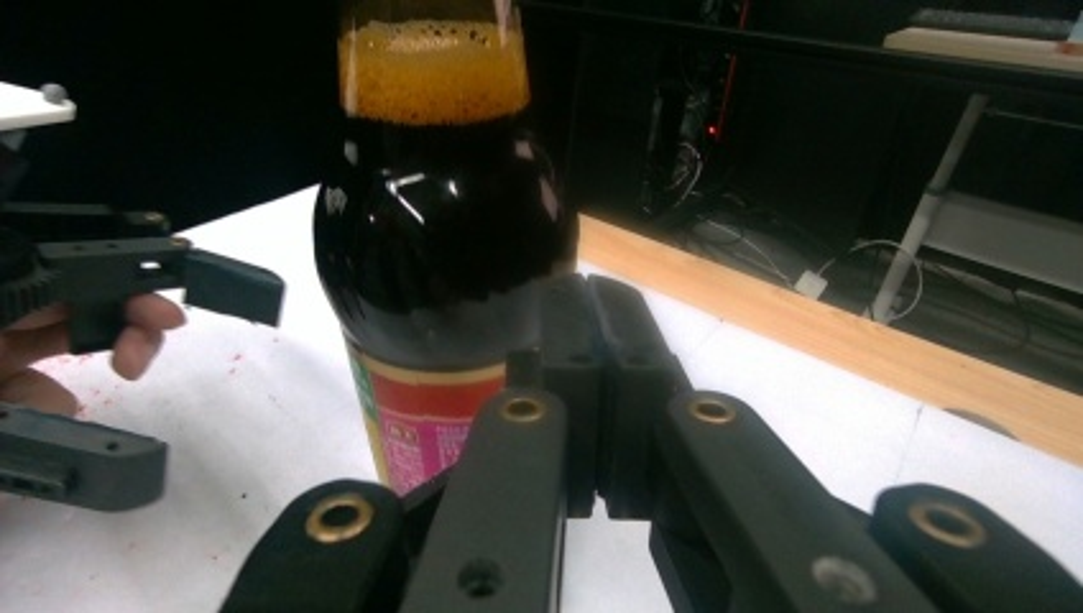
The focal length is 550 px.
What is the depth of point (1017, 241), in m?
1.256
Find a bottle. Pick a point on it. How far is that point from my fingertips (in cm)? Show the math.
Where the fingertips would meet: pixel (580, 324), depth: about 11.0 cm
Bottle: pixel (445, 226), depth: about 11.1 cm
Forward = object depth - fingertip depth = 11.1 - 11.0 = 0.1 cm
Right of the fingertips: about -2.7 cm
Down from the fingertips: about -2.0 cm
Straight-line distance = sqrt(forward^2 + right^2 + down^2) = sqrt(0.1^2 + (-2.7)^2 + (-2.0)^2) = 3.4 cm
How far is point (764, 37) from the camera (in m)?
0.894
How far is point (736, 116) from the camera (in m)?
1.786
